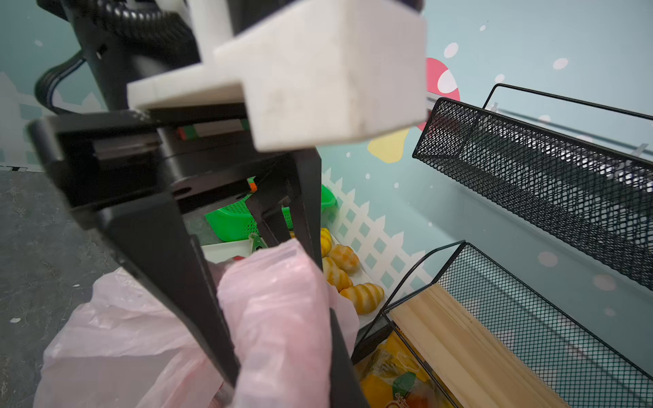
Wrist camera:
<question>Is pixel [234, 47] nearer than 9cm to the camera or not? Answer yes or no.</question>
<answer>yes</answer>
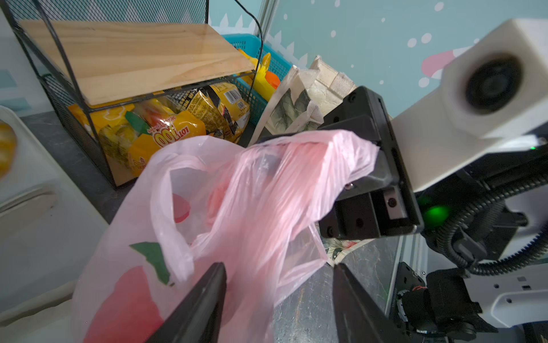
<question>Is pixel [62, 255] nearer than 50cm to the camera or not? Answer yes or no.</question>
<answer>yes</answer>
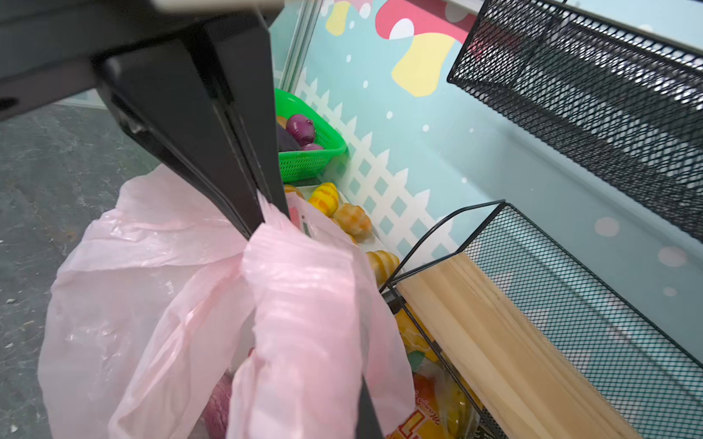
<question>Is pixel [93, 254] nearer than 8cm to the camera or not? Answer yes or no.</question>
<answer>no</answer>
